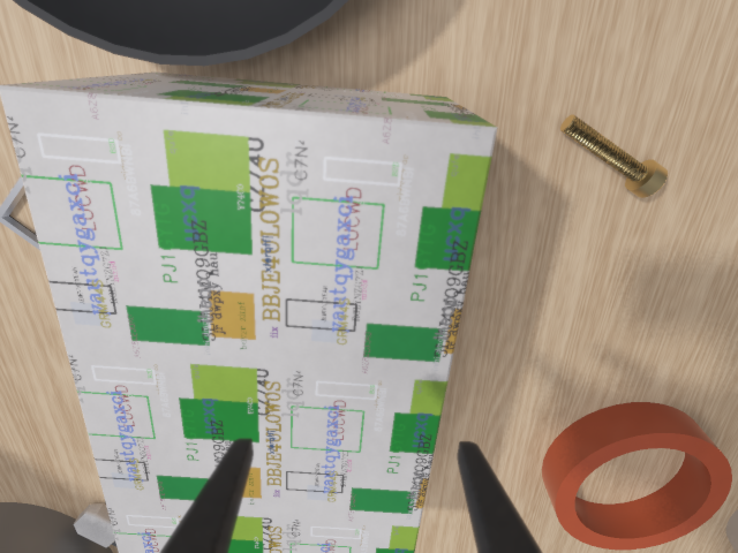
Is the separation between the box at x=256, y=293 and the camera under 3.3 inches?
Answer: nope
Give me the depth of point x=589, y=28. A rough figure will do.
Answer: 7 inches
Could you check which is nearer to the camera, the plug at x=96, y=524 or the bolt at x=634, y=172?
Answer: the bolt
